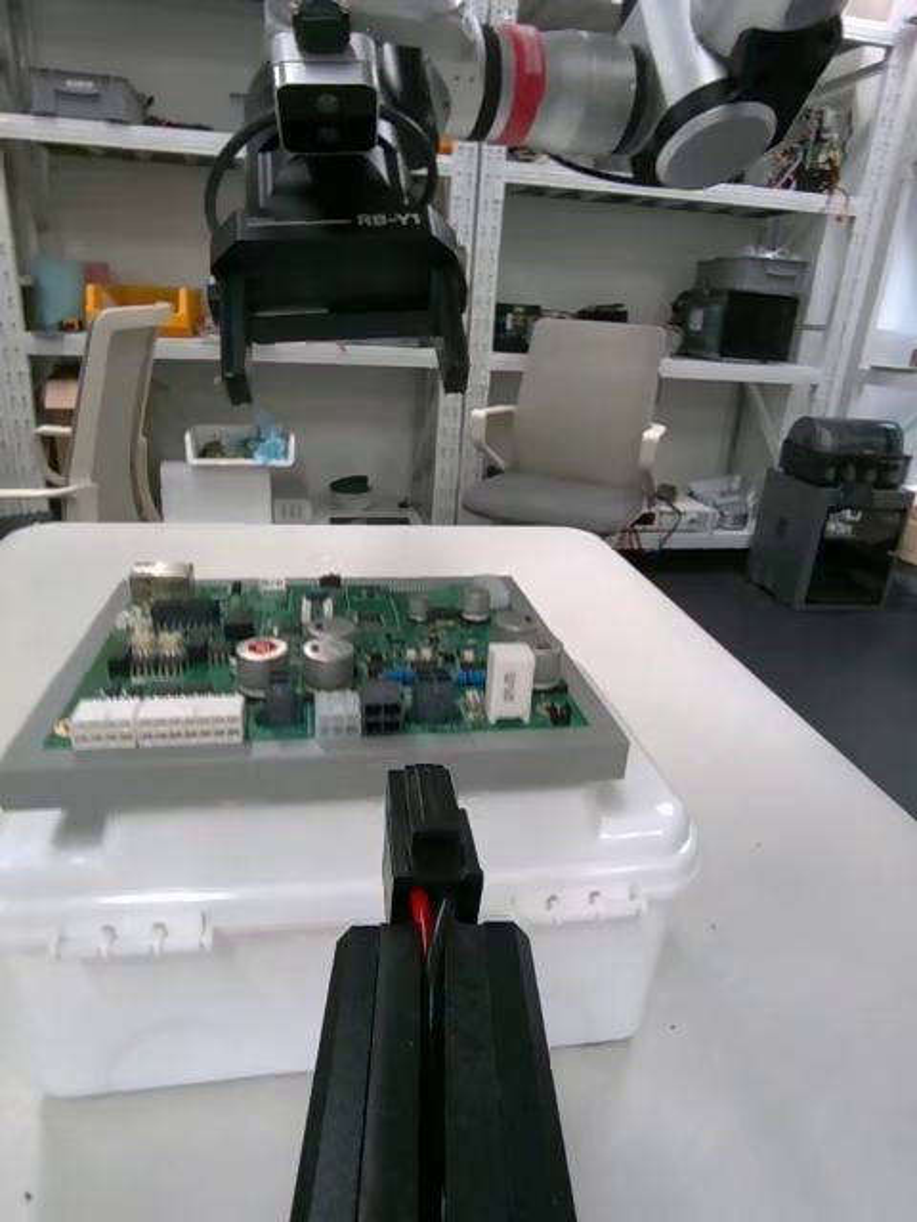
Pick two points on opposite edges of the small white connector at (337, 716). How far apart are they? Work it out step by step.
Real size ≈ 1.4 cm
Edges: (316, 716), (360, 716)
Apparent size = 360 − 316 = 44 px
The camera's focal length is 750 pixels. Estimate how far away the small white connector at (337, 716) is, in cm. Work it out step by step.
Distance from the camera = focal length × real size / apparent size = 750 × 1.4 / 44 = 23.9 cm
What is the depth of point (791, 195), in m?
2.68
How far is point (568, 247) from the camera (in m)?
2.96
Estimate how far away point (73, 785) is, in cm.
22.2
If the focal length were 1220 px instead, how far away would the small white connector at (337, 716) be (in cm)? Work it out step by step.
Distance from the camera = focal length × real size / apparent size = 1220 × 1.4 / 44 = 38.8 cm
